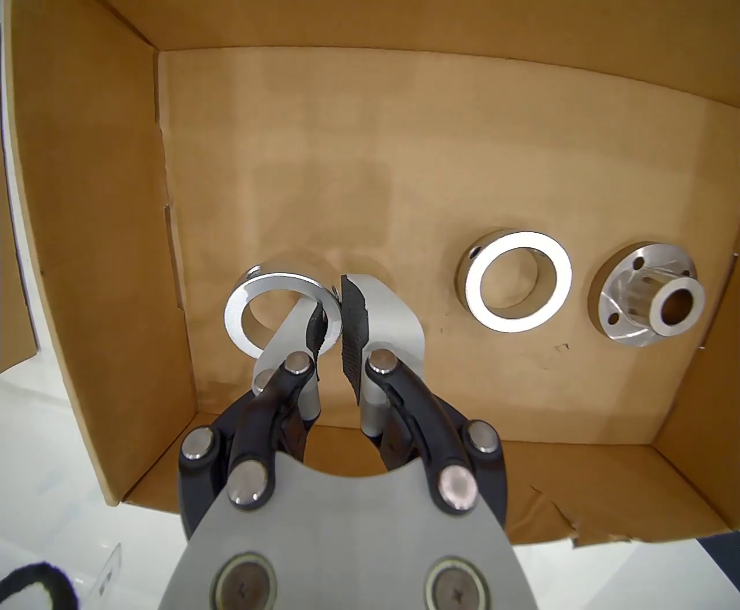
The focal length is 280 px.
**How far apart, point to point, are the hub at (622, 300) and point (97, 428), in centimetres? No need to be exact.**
25

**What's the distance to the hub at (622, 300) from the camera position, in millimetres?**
130

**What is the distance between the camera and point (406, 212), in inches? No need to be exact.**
5

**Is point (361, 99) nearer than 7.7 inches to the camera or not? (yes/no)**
Yes.

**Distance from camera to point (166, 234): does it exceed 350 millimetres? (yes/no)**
No.

